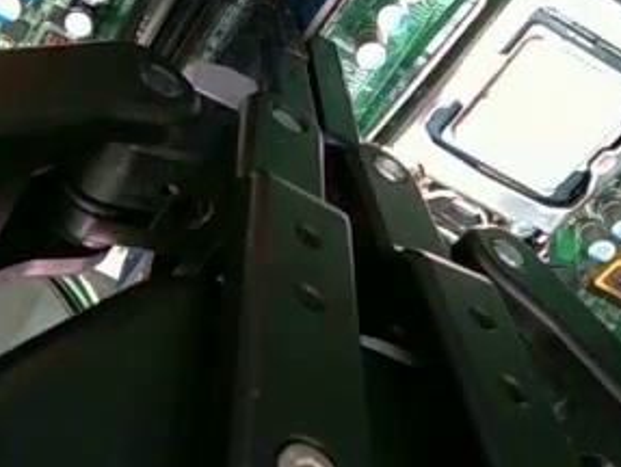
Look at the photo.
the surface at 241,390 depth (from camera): 7 centimetres
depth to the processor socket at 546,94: 18 centimetres
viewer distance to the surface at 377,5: 18 centimetres
